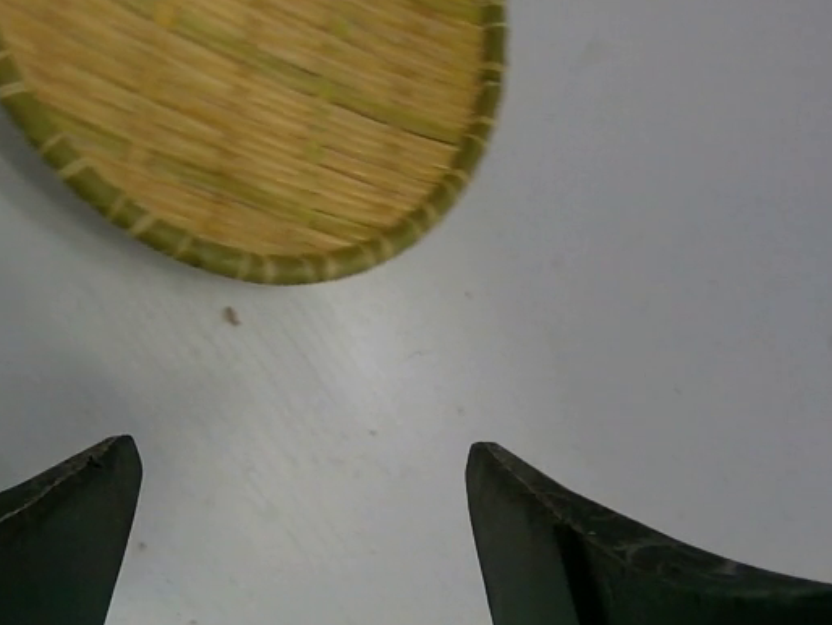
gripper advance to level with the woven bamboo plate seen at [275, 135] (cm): 11
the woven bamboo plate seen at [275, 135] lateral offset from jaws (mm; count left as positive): +10
